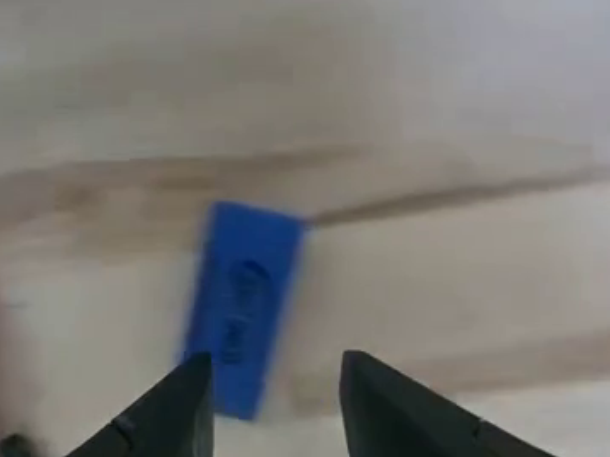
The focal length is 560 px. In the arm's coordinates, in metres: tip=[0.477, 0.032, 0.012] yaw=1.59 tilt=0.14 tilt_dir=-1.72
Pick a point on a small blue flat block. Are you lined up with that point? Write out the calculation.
Small blue flat block: at (246, 307)
Spot straight below the gripper: (294, 342)
Error right in the picture ≈ -0.011 m
Error up in the picture ≈ 0.009 m
Picture right, in the arm's axes = (cos(yaw), sin(yaw)) = (cos(1.59), sin(1.59)) = (-0.019, 1.000)
Picture up, in the arm's axes = (-sin(yaw), cos(yaw)) = (-1.000, -0.019)
Move = error right × picture right + error up × picture up = -0.011 × (-0.019, 1.000) + 0.009 × (-1.000, -0.019) = (-0.009, -0.011) m
Target = tip + move = (0.477, 0.032) + (-0.009, -0.011) = (0.468, 0.021) m
Length of the move = √((-0.009)² + (-0.011)²) = 0.014 m
Lined up (within 0.02 m)? 0.014 < 0.02, so yes
